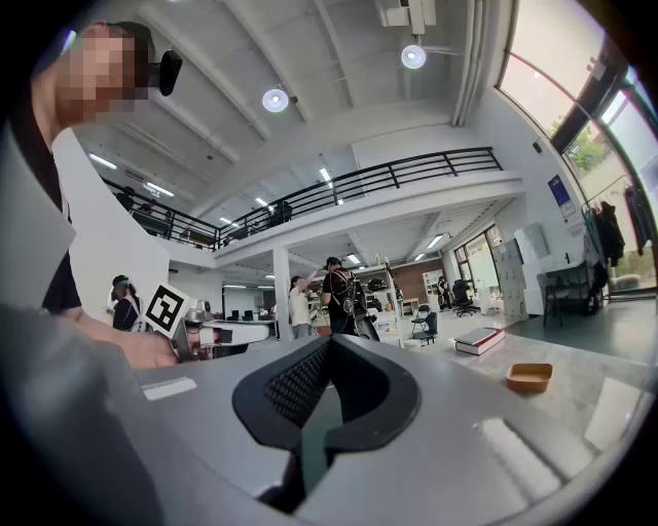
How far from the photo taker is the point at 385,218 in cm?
255.1

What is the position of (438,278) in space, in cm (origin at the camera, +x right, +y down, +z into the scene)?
(420.4, 75.3, 537.6)

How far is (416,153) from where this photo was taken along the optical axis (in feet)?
9.366

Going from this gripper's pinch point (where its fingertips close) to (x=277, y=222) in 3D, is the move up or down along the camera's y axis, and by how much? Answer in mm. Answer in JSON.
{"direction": "up", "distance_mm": 1016}

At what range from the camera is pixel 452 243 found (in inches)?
194.06

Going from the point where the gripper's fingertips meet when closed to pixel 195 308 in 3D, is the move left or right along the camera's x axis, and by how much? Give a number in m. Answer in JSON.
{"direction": "left", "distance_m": 0.207}

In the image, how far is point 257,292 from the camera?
23.742 feet

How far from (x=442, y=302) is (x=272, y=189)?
8452 millimetres

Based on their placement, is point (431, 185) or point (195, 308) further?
point (431, 185)

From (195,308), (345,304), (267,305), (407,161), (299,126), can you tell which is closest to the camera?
(195,308)

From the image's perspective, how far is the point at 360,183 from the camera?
3112mm

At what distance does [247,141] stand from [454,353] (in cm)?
656.4

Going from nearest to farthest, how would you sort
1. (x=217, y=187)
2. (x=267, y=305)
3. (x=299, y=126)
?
(x=299, y=126), (x=217, y=187), (x=267, y=305)

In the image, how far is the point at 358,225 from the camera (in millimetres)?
2690

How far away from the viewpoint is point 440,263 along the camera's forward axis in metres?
5.440

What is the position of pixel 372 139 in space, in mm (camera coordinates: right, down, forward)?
(1060, -3113, 3336)

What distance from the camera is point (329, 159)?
204.87 inches

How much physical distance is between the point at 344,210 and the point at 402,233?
7.095 ft

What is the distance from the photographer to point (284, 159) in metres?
4.019

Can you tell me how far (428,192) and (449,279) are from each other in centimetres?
452.9

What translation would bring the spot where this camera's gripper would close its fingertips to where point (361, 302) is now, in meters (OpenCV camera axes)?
(0.363, 0.457, 1.686)

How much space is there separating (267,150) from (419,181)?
4.563 m

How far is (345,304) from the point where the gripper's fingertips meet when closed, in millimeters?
1633

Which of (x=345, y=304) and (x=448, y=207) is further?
(x=448, y=207)

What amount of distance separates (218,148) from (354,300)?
6002mm

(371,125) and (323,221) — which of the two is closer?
(323,221)

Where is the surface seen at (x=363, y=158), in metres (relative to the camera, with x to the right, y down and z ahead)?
(0.773, -2.456, 3.335)
